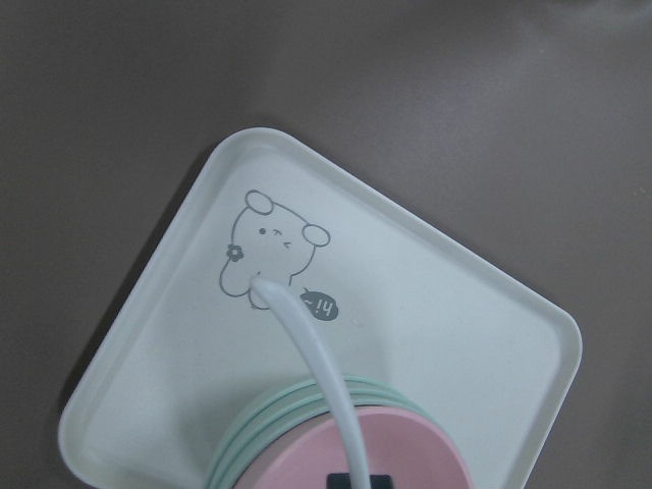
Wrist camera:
Report the depth value at pixel <441, 126>. Roughly is fine. Reply in plain English.
Close to 33 centimetres.

What's the camera's distance to the spoon handle located at <306, 336>? Roughly is fine. Reply in plain English.
30 centimetres.

which is nearer, pixel <185, 425> or pixel <630, 278>
Reply in plain English.
Pixel <185, 425> is in front.

Where along the depth axis is pixel <73, 211>, counting from the camera? Roughly is fine. Reply in plain English.
I'd say 26 centimetres.

Tell me the distance from the viewpoint to pixel <181, 59>. Roughly is fine. Reply in plain English.
The camera is 28 centimetres from pixel <181, 59>.

